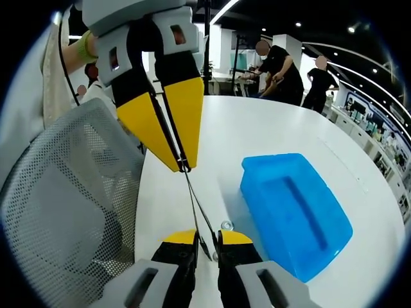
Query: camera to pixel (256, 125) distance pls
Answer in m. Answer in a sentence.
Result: From the lens, pixel (256, 125) is about 0.382 meters away.
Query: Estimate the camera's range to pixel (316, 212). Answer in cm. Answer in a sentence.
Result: From the lens, pixel (316, 212) is about 14.8 centimeters away.
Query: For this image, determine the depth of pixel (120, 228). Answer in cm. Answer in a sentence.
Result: Along the camera's viewing axis, pixel (120, 228) is 14.5 centimeters out.
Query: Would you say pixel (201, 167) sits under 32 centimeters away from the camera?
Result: Yes.
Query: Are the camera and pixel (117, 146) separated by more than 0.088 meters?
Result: Yes.
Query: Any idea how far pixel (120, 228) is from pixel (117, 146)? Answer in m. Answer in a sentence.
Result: The direct distance between pixel (120, 228) and pixel (117, 146) works out to 0.134 meters.
